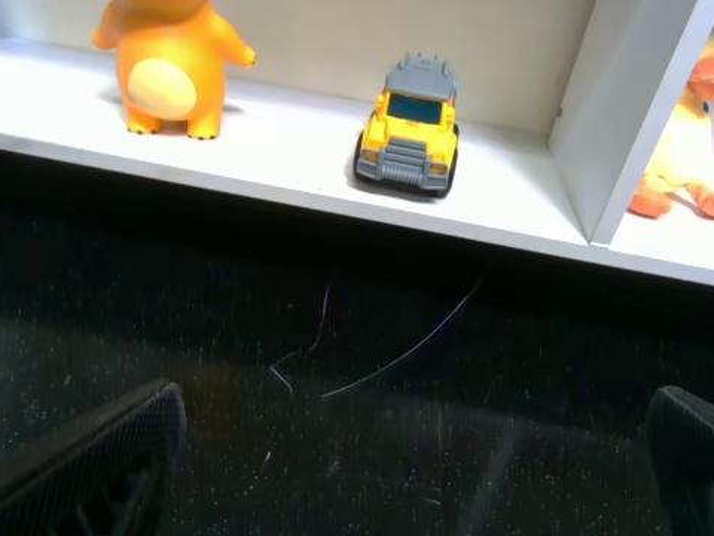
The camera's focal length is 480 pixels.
what depth is the point at <198, 450> at
Answer:
Roughly 25.0 centimeters.
Estimate how far from the lens the point at <699, 227> is.
Answer:
Around 32.4 centimeters.
What distance separates the point at <646, 40> from the camera?
Answer:
That's 25.2 centimeters.
Compute the depth of the point at <20, 61> in camera coordinates.
Answer:
42.6 centimeters from the camera.
So how far is the point at <646, 40> from the point at <20, 61>?
Answer:
They're about 48.1 centimeters apart.
closer to camera: the point at <211, 109> or the point at <319, 230>?
Answer:
The point at <211, 109> is in front.
Would you say the point at <467, 179> lies more than 20 centimeters from where the camera is? Reply YES or NO.
Answer:
YES
